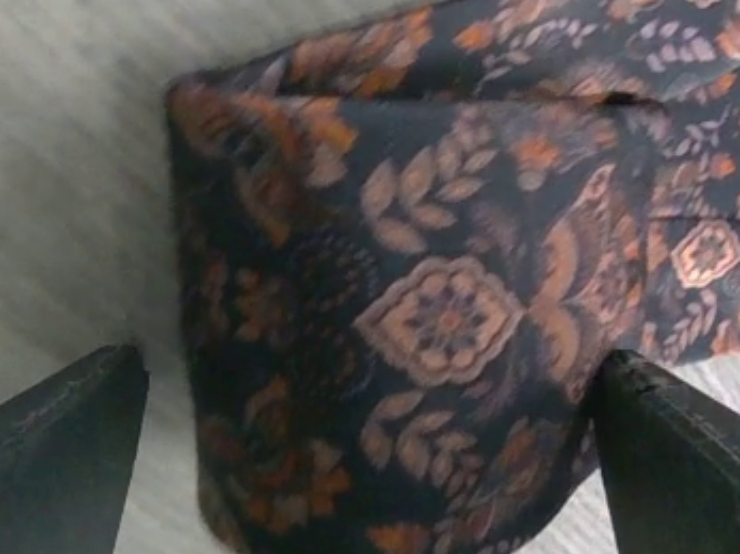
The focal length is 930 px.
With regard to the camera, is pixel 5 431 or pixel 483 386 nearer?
pixel 5 431

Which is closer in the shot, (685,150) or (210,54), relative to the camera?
(210,54)

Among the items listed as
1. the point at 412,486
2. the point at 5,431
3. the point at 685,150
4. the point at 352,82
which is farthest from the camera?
the point at 685,150

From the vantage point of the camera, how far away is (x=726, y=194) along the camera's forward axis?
0.672 ft

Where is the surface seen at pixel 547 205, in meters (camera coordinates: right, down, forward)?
(0.025, -0.010, 0.128)

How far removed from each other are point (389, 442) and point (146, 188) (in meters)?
0.056

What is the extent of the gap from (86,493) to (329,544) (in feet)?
0.112

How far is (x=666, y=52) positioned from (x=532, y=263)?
3.00 inches

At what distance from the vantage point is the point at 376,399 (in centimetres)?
12.5

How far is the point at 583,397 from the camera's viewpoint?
14.0 centimetres

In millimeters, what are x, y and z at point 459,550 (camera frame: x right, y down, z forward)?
(13, 39, 133)

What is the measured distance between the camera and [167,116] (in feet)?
0.472

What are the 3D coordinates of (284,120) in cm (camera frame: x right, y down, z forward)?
(-1.1, -2.0, 11.9)

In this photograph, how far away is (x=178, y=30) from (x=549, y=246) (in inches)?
2.57

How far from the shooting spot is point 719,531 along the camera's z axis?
0.095 m

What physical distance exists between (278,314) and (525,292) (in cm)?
3.4

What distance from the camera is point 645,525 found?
0.122 meters

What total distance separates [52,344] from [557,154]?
83 mm

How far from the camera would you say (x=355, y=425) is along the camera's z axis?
12.5 cm

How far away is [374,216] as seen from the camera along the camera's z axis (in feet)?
0.393

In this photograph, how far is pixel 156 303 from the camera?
0.499 ft

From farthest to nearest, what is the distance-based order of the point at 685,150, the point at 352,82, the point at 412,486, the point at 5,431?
1. the point at 685,150
2. the point at 352,82
3. the point at 412,486
4. the point at 5,431
